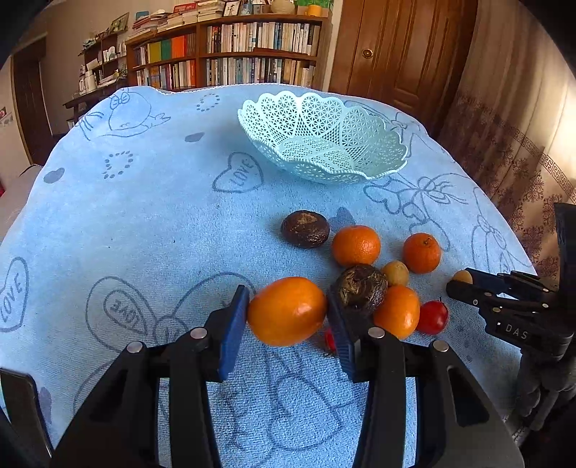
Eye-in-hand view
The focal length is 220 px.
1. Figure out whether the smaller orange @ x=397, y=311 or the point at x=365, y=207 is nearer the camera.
The smaller orange @ x=397, y=311
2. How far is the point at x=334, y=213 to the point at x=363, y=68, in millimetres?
Approx. 1408 mm
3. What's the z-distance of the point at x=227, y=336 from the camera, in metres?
Approx. 0.074 m
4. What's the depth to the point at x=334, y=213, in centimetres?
Approx. 22.3 cm
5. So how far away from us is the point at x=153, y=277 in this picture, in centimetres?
Approx. 15.2 cm
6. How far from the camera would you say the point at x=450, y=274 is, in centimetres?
Approx. 18.6 cm
